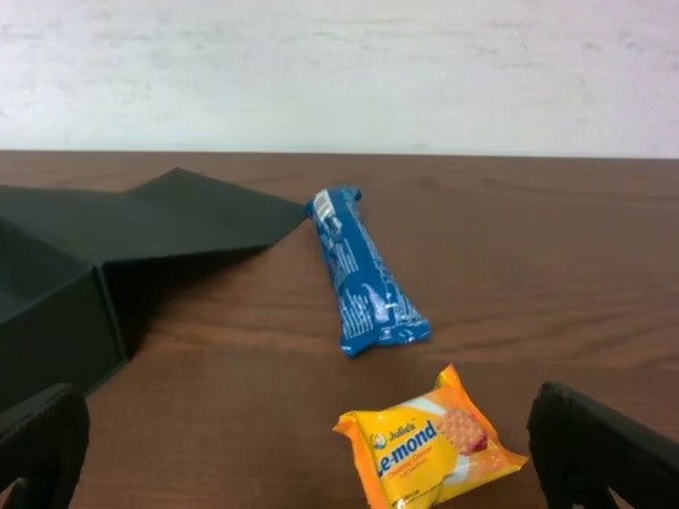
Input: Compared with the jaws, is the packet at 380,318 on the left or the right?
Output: right
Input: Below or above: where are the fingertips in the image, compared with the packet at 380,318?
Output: below
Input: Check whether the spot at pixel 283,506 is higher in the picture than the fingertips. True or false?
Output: false
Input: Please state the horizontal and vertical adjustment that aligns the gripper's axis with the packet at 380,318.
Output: right by 0.050 m, down by 0.094 m
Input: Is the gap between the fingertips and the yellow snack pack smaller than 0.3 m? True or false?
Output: true
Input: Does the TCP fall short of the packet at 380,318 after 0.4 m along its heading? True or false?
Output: false
